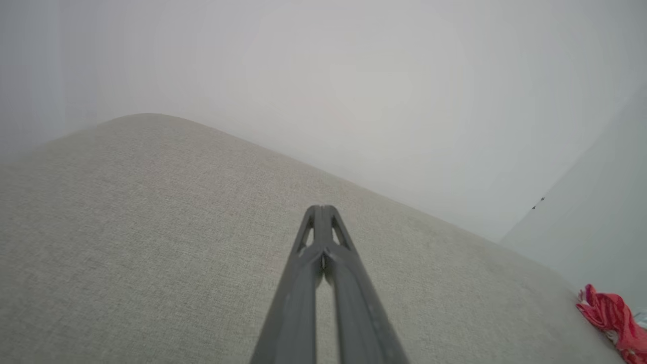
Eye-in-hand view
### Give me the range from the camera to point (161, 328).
17.7 cm, roughly.

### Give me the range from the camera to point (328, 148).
66.6 cm, roughly.

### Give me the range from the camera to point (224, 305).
20.5 cm, roughly.

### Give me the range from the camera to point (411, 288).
29.7 cm, roughly.

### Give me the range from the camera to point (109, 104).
63.8 cm, roughly.

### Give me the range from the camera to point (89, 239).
20.5 cm, roughly.

